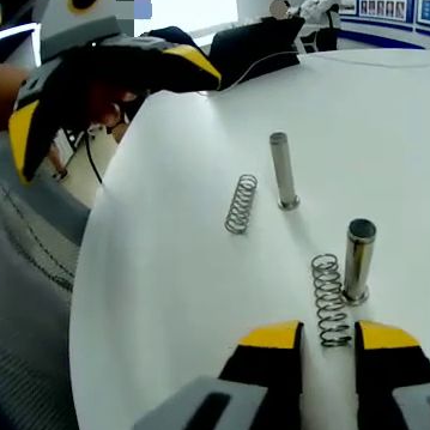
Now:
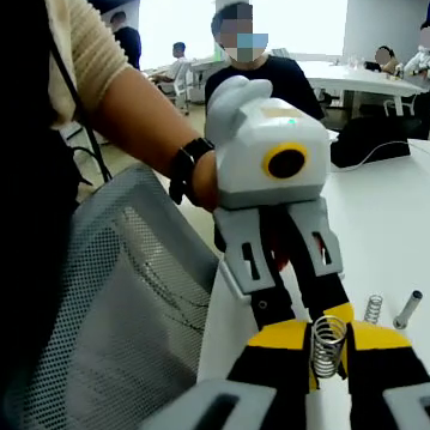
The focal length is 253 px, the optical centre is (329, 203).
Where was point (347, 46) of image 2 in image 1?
[241, 10]
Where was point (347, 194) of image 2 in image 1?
[226, 108]
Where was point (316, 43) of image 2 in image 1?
[209, 15]
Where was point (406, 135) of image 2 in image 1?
[293, 47]
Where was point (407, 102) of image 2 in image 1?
[309, 41]
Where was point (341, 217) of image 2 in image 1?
[217, 126]
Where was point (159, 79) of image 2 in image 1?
hidden
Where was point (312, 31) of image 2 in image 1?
[203, 6]
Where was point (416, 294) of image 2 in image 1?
[281, 140]
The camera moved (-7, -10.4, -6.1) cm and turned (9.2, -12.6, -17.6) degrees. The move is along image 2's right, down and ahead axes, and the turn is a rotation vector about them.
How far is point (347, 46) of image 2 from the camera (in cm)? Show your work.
Match in image 1: (241, 10)
Lens distortion: too large to triangulate
Depth ≈ 370.7 cm
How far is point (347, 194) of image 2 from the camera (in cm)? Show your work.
Match in image 1: (226, 108)
Lens distortion: too large to triangulate
Depth ≈ 45.9 cm
